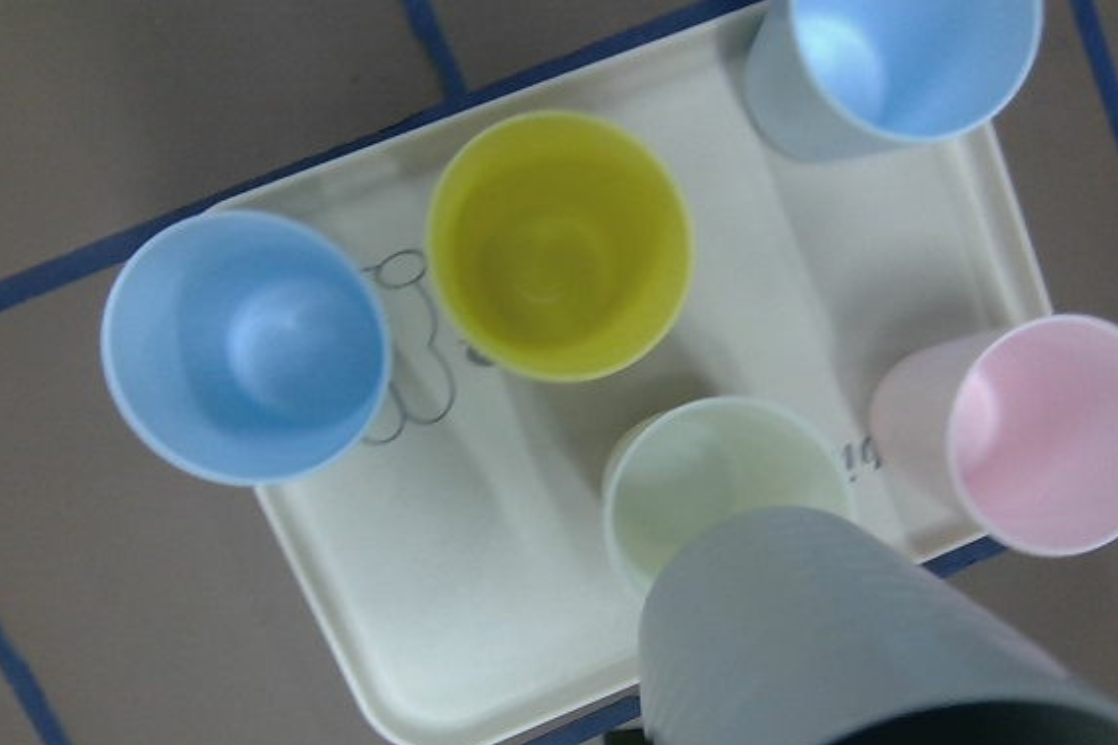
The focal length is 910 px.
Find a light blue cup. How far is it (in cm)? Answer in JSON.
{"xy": [246, 346], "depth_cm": 32.3}
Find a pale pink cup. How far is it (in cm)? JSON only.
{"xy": [1036, 425], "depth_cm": 32.7}
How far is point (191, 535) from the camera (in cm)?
33.3
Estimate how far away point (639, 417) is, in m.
0.35
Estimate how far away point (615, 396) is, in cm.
34.3
